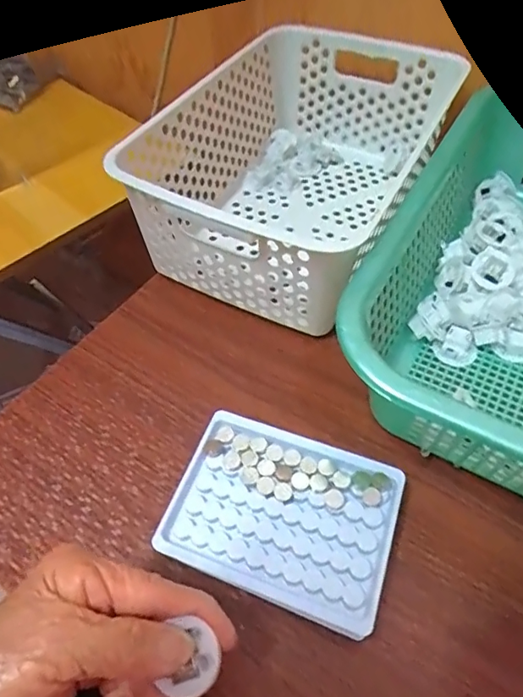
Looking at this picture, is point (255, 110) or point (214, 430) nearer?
point (214, 430)

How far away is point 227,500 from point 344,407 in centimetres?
11.6

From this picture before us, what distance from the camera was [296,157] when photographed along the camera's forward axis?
1.807 ft

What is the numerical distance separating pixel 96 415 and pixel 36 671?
0.195 metres

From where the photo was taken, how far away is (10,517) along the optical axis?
0.327m

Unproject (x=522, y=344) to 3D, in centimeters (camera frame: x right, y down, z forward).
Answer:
(20.1, -0.3, 38.2)

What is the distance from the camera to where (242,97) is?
508 millimetres

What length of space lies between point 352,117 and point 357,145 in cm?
3.0

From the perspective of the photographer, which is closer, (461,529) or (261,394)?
(461,529)

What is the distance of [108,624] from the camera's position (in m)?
0.214

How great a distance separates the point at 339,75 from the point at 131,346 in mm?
370

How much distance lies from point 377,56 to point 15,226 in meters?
0.498

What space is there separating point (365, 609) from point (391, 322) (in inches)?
7.50

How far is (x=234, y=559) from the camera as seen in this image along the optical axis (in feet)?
0.950

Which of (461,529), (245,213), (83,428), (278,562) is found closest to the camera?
(278,562)

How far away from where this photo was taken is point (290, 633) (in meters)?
0.286

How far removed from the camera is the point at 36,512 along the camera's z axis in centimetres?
33.0

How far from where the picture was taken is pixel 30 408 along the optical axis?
381 millimetres

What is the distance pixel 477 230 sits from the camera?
1.458ft

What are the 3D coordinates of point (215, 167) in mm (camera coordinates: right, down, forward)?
(-47, -183, 503)

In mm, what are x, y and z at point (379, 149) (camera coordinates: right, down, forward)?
(133, -225, 561)

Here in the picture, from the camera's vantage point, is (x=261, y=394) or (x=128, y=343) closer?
(x=261, y=394)

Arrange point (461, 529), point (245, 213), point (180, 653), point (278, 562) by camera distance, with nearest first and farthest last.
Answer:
point (180, 653), point (278, 562), point (461, 529), point (245, 213)
